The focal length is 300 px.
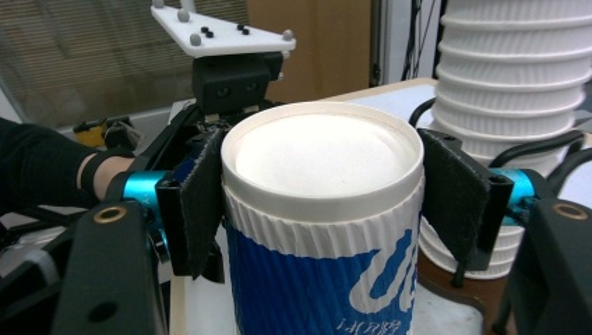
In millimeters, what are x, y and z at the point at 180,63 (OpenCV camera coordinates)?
(-840, -758, 2211)

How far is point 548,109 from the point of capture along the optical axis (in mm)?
160

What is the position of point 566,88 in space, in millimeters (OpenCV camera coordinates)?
(139, -41, 156)

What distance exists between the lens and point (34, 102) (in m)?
2.08

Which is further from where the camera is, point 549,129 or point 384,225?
point 549,129

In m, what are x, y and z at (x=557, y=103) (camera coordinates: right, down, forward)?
(0.139, -0.033, 0.159)

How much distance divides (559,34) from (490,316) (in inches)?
7.04

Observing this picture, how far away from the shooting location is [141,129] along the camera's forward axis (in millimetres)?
2161

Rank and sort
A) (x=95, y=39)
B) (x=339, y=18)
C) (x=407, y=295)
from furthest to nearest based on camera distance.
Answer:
(x=95, y=39) → (x=339, y=18) → (x=407, y=295)

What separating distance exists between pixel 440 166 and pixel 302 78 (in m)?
1.93

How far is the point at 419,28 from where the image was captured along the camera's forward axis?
4.324 ft

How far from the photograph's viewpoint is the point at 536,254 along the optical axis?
0.213 ft

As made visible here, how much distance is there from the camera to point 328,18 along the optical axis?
1.77 m

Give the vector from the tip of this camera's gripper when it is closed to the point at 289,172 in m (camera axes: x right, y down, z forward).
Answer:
(-0.010, -0.005, -0.029)

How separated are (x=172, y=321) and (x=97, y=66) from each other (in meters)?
2.39

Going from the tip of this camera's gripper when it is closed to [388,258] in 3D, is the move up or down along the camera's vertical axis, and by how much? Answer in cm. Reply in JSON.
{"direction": "down", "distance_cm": 1.8}

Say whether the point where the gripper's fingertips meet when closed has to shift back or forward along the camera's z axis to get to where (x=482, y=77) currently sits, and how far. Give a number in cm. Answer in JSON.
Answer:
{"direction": "forward", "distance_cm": 5.2}

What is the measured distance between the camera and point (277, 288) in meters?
0.08

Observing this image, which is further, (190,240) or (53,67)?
(53,67)

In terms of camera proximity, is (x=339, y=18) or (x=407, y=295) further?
(x=339, y=18)

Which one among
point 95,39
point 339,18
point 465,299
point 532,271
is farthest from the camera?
point 95,39

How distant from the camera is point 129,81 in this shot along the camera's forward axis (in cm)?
220.3

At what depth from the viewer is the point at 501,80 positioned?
0.16m

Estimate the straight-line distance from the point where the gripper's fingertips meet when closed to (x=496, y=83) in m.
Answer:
0.12

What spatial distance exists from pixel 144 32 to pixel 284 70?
103.2 cm

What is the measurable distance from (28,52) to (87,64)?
31.3 cm

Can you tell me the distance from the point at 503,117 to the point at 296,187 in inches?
5.85
